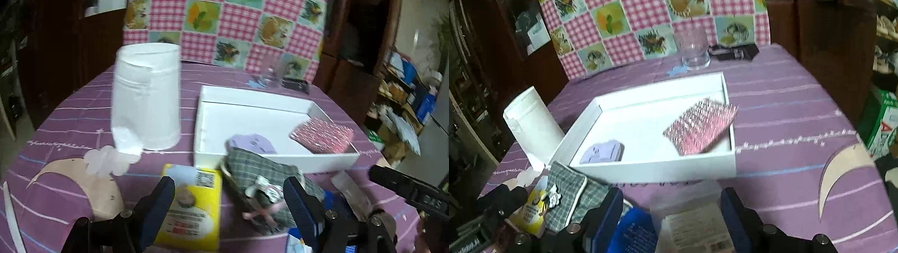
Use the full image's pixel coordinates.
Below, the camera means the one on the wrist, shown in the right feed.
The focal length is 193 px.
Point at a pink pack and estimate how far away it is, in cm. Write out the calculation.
Pixel: (700, 125)
Opposite edges: (676, 149), (726, 104)
Apparent size = sqrt((726 - 676)^2 + (149 - 104)^2) = 67 px
Real size ≈ 7.7 cm
Depth = focal length * real size / apparent size = 193 * 7.7 / 67 = 22.2 cm
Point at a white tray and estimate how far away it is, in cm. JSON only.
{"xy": [654, 169], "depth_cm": 20.5}
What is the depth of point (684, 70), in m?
0.47
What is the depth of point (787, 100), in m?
0.27
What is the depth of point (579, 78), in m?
0.69
